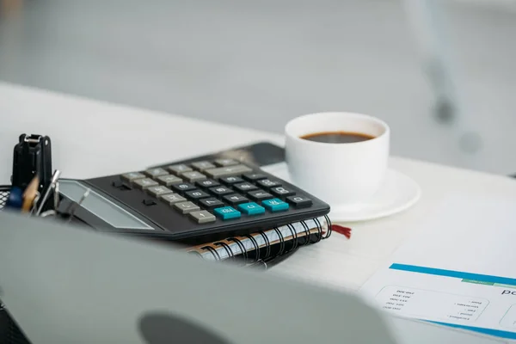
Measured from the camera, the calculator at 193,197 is 99 cm away.
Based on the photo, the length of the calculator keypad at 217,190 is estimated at 15 cm.
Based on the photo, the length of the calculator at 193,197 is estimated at 20 cm.
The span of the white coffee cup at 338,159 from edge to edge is 9 cm.
